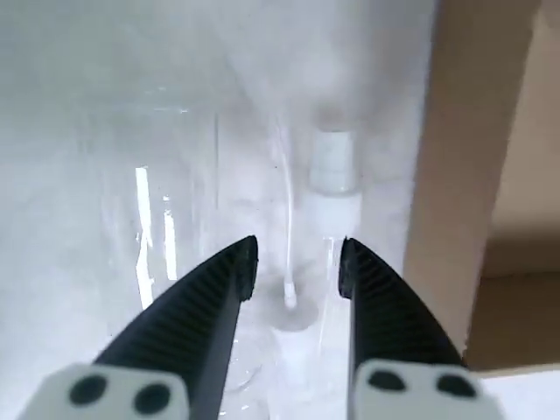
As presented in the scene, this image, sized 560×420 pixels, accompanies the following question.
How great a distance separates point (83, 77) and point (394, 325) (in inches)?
5.28

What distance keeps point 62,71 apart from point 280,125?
0.081m

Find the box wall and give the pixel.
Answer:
[458,175]

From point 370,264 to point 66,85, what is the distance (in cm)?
12.5

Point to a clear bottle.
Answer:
(179, 206)

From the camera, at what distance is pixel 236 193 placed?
0.542 ft

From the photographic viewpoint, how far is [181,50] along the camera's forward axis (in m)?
0.143

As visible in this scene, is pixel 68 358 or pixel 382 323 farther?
pixel 68 358

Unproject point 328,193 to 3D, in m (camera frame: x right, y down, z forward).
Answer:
(0.018, -0.007, 0.170)

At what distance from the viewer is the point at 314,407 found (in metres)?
0.207

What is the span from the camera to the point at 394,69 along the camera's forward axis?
0.154m

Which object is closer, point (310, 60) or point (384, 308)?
point (384, 308)

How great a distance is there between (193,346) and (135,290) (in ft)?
0.321

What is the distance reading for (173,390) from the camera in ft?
0.238

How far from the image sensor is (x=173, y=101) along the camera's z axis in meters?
0.150

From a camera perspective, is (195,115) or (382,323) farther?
(195,115)

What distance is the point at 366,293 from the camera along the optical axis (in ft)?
0.357

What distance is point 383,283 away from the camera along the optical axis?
0.114 meters

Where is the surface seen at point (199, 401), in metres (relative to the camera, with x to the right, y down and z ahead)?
(-0.018, 0.038, 0.079)
